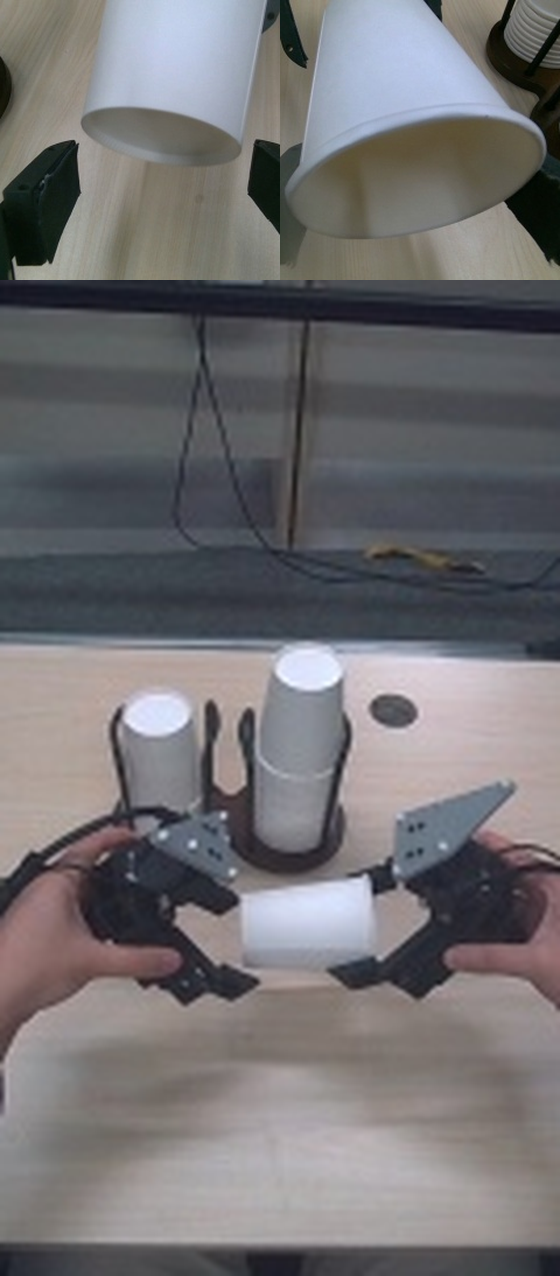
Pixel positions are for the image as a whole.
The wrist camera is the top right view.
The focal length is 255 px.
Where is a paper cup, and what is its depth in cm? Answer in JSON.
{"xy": [402, 117], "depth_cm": 4.8}
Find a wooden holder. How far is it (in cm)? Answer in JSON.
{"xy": [505, 55], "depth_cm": 23.5}
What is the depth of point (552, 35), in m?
0.19
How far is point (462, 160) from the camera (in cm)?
8.9
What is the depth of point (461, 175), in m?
0.09
